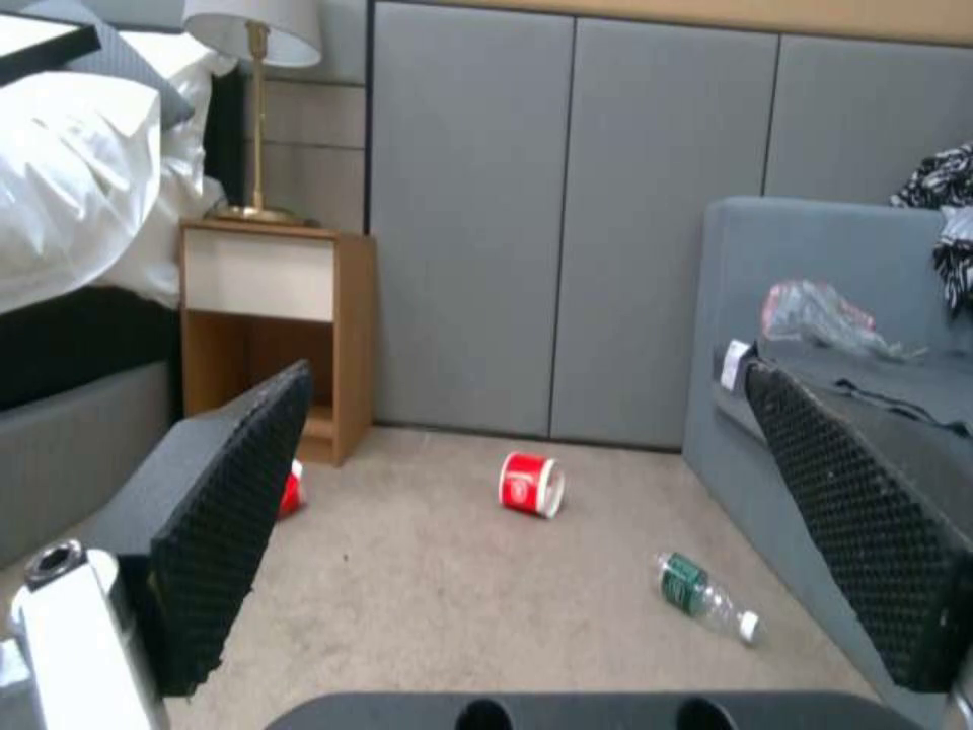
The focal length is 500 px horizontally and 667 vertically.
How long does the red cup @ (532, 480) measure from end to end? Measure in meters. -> 0.151 meters.
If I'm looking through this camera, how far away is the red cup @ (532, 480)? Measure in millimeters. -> 1061 millimeters.
